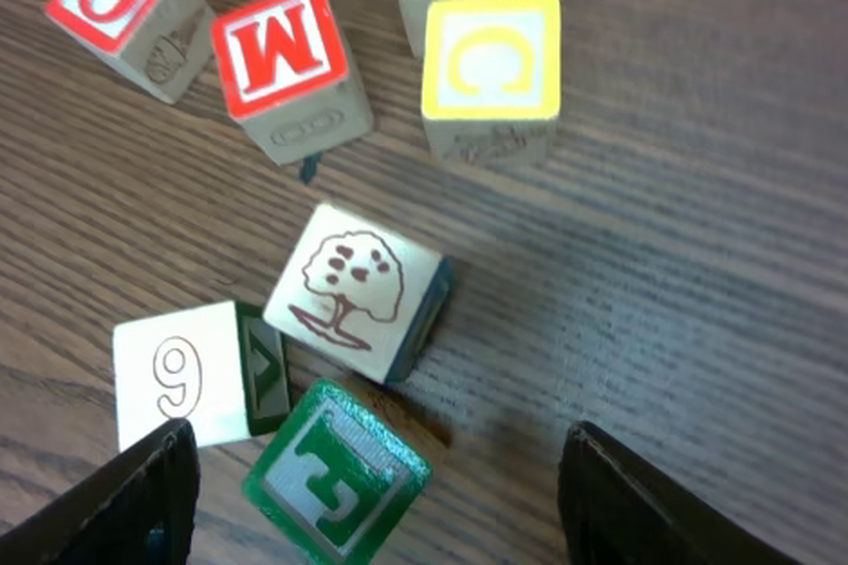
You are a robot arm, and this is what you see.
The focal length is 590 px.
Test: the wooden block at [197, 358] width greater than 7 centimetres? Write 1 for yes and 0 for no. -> 0
